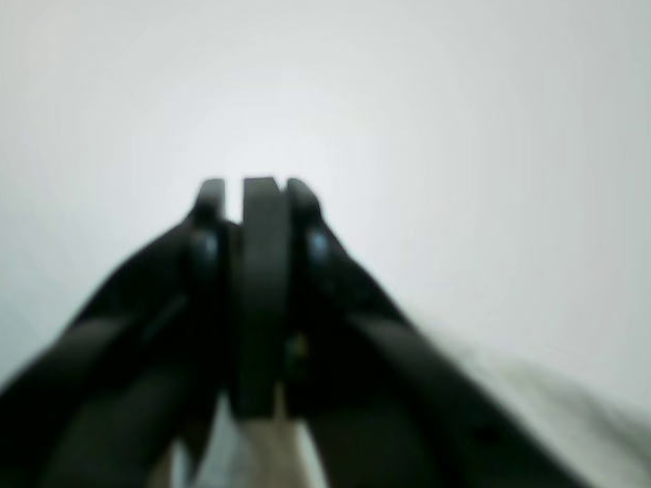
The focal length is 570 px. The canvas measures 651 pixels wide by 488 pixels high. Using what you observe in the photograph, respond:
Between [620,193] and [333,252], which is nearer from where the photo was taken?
[333,252]

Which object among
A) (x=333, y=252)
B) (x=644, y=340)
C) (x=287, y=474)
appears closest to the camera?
(x=333, y=252)

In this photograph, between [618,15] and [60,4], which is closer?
[60,4]

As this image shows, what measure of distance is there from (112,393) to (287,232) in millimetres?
42

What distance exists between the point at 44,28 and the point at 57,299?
9.8 centimetres

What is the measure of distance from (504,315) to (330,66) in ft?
0.345

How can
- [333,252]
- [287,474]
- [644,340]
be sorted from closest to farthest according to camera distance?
1. [333,252]
2. [287,474]
3. [644,340]

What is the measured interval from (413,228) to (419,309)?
1.09 inches

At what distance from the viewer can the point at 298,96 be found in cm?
20.4

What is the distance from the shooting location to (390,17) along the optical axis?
0.224 m

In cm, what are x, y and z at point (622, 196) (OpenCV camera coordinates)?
(10.4, -1.7, 22.1)

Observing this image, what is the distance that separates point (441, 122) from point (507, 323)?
7.4cm

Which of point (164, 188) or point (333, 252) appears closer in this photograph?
point (333, 252)

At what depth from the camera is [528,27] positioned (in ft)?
0.778

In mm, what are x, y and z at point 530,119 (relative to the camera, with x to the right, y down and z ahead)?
(74, -46, 223)

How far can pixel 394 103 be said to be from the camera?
21.2cm

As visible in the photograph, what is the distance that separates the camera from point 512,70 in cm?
22.8

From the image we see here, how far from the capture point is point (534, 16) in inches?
9.45

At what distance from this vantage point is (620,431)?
7.59 inches

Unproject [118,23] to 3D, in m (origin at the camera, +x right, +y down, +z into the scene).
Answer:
(-0.074, -0.079, 0.196)

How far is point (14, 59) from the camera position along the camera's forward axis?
0.183m

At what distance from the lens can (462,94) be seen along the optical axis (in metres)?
0.220
